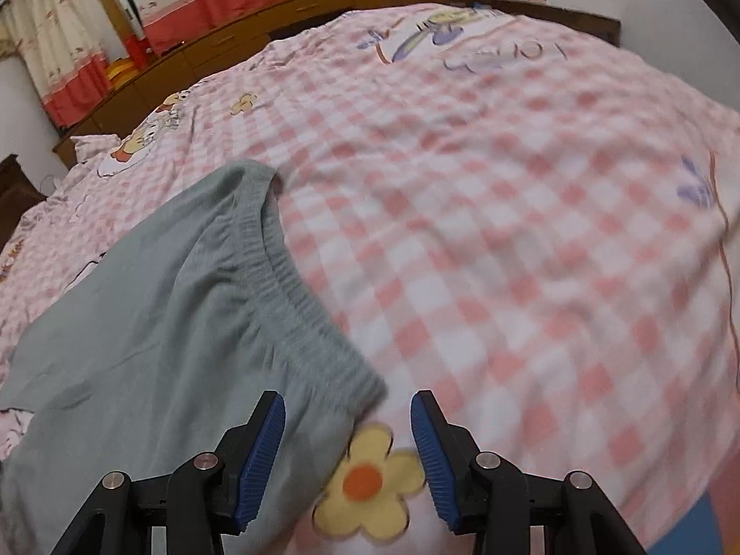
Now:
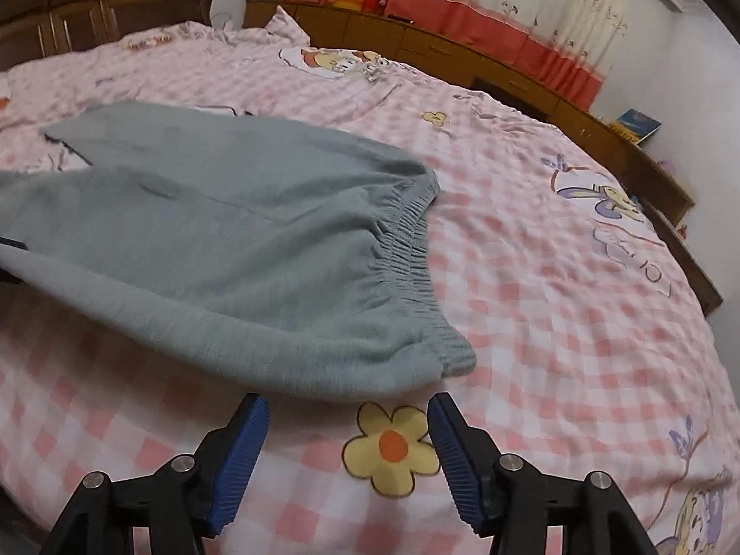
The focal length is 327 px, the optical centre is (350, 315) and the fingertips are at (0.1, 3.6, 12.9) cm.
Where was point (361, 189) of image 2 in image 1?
[197, 245]
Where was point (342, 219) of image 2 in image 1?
[187, 297]
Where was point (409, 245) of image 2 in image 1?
[265, 260]
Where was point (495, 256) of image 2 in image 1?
[362, 181]
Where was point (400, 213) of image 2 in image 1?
[238, 236]
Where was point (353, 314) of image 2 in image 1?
[254, 378]
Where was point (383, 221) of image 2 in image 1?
[226, 261]
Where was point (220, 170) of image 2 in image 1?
[105, 336]
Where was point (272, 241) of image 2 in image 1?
[157, 367]
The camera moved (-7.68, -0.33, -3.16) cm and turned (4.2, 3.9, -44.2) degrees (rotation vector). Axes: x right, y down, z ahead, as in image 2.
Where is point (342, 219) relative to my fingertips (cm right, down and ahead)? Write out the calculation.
Match in image 1: (187, 297)
Lens distortion: large, but it has little effect on this depth
Corrected for the turn = (187, 297) rotated by (-4.2, -3.9, 44.2) degrees = (215, 200)
Parallax in x = 215 - 342 = -127 px
Pixels from centre = 215 - 350 = -135 px
Depth = (focal length * move right - pixels from centre * move ahead) / parallax = (327 * (-7.68) - (-135) * (-3.16)) / (-127) = (-2511.36 - 426.6) / (-127) = -2937.96 / (-127) = 23.1 cm
Right of the camera ≈ -0.5 cm
Down from the camera ≈ -7.0 cm
From the fingertips = (right, down, depth) - fingertips = (-0.5, -7.0, 23.1) - (0.1, 3.6, 12.9) = (-0.6, -10.6, 10.2) cm
If I closed now, would that point be between the fingertips? no
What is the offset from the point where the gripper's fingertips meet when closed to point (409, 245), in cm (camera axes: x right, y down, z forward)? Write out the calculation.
Match in image 1: (265, 260)
Lens distortion: small
Corrected for the turn = (265, 260) rotated by (-4.2, -3.9, 44.2) degrees = (299, 230)
Parallax in x = 299 - 409 = -110 px
Pixels from centre = 299 - 350 = -51 px
Depth = (focal length * move right - pixels from centre * move ahead) / parallax = (327 * (-7.68) - (-51) * (-3.16)) / (-110) = (-2511.36 - 161.16) / (-110) = -2672.52 / (-110) = 24.3 cm
Right of the camera ≈ 4.6 cm
Down from the camera ≈ -5.3 cm
From the fingertips = (right, down, depth) - fingertips = (4.6, -5.3, 24.3) - (0.1, 3.6, 12.9) = (4.5, -8.9, 11.4) cm
If I closed now, would that point be between the fingertips? no
